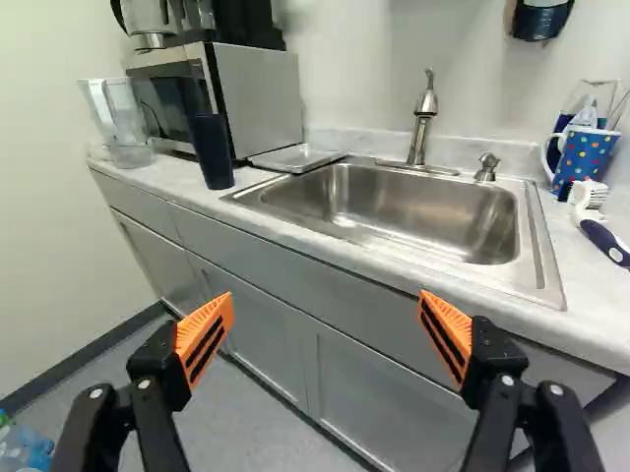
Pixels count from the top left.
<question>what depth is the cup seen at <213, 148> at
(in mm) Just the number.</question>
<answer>530</answer>
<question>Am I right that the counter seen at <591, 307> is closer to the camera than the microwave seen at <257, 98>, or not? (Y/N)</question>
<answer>Y</answer>
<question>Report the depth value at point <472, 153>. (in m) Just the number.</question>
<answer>0.694</answer>
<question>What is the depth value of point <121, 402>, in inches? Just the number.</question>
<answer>3.9</answer>
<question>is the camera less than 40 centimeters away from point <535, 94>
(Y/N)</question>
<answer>N</answer>
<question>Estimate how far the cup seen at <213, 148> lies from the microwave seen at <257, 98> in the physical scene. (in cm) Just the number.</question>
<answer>30.7</answer>
